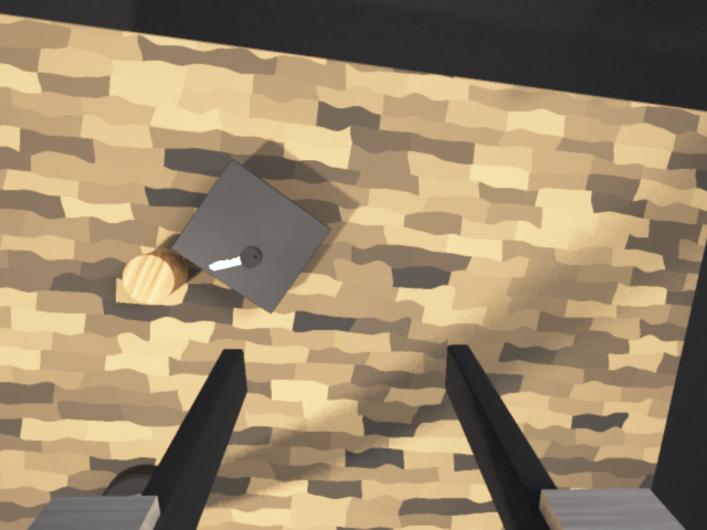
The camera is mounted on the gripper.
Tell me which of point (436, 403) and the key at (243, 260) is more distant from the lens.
Point (436, 403) is further away.
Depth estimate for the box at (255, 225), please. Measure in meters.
The depth is 0.396 meters.
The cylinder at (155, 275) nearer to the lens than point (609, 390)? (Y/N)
Y
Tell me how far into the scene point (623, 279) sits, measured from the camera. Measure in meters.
It's 0.530 meters away.
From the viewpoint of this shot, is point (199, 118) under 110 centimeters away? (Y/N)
Y
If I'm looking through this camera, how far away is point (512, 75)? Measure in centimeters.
The camera is 110.8 centimeters from point (512, 75).
